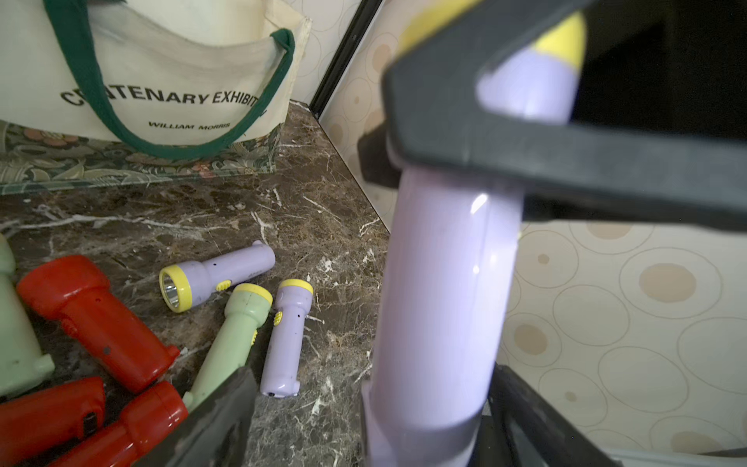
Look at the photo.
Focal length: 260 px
[request] Give the two-axis move, ignoring depth, that centers the gripper on the green handle near [79, 39]. Use millimetres.
[reply] 184 mm to the left and 116 mm up.
[request] Give the two-axis move, ignoring depth, that centers the gripper on the lilac flashlight near [278, 385]. Use millimetres.
[reply] 93 mm to the left and 163 mm down.
[request] How far away is the red flashlight near [63, 289] from the hand's fingertips, in millimetres?
[reply] The gap is 270 mm.
[request] How far is it, along the gripper's heading, from the fingertips to the green handle near [79, 39], in millimetres?
[reply] 137 mm.
[request] Please report the distance between the lens and the lilac flashlight near [278, 385]. Use millimetres.
[reply] Somewhere near 268 mm.
